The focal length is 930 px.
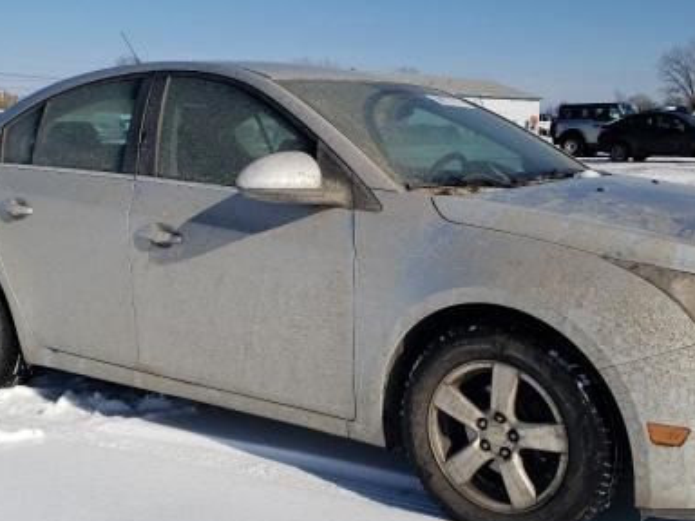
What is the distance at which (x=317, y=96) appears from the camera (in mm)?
3588

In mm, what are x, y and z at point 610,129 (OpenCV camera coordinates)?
(7365, -3665, 25787)

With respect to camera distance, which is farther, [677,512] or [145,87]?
[145,87]

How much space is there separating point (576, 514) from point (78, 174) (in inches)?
103

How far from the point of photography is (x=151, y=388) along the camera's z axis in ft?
12.7

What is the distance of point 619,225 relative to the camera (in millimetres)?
2813

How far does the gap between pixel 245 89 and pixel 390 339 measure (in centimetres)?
123

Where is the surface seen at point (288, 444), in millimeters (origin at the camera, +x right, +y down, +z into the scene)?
(-245, 765, 3830)

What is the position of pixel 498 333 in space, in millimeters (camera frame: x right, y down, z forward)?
(470, 228, 2848)

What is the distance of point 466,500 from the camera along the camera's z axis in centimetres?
294

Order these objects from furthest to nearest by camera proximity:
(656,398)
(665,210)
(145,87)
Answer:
(145,87)
(665,210)
(656,398)

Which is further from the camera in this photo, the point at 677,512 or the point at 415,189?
the point at 415,189

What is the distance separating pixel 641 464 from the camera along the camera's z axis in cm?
263

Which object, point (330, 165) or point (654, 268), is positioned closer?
point (654, 268)

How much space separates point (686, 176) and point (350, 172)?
1737cm

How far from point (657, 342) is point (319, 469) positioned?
58.9 inches

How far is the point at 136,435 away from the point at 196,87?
148 cm

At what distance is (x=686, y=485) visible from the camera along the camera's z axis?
2.60 meters

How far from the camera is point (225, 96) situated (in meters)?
3.76

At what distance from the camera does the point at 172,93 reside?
3931 millimetres

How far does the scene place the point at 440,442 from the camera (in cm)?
299

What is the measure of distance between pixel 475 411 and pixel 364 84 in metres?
1.61

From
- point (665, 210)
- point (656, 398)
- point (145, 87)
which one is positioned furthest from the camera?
point (145, 87)
